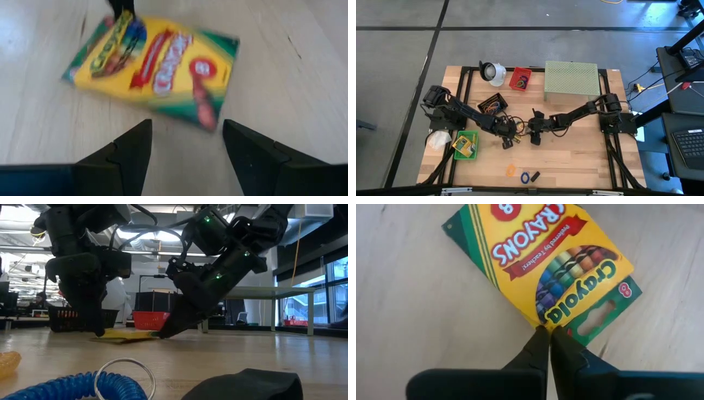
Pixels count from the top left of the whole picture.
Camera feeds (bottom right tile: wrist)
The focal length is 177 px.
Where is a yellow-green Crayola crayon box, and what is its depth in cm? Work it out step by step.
Location: (557, 264)
Endpoints: (504, 295), (589, 215)
Apparent size = sqrt((589 - 504)^2 + (295 - 215)^2) = 117 px
Physical size ≈ 6.5 cm
Distance = focal length * physical size / apparent size = 177 * 6.5 / 117 = 9.8 cm
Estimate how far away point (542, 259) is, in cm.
9.8
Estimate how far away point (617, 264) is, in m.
0.10
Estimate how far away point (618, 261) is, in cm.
9.9
